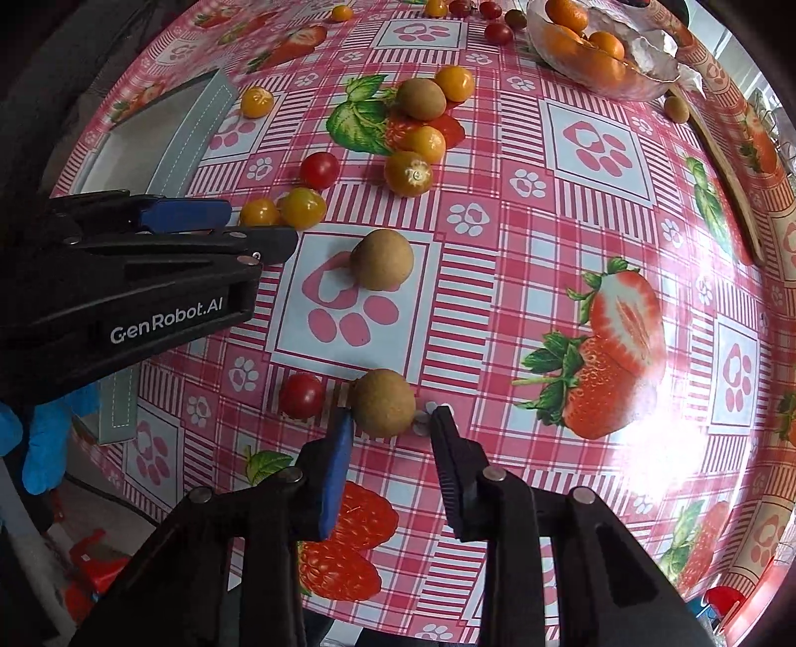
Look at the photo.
### The brown fruit @ (382, 396) is how far from the camera?
Roughly 11.4 cm

### What's the minimum gripper opening that fits around the brown fruit @ (382, 396)?
Roughly 2.4 cm

### Depth reading at the brown-green round fruit @ (418, 97)?
Roughly 12.5 cm

